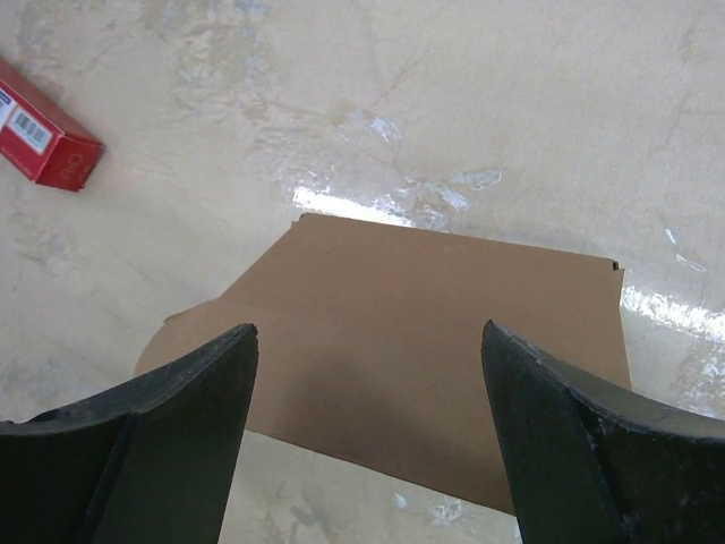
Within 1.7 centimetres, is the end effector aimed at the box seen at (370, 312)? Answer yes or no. No.
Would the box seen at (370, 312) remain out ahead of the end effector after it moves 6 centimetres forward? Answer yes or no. No.
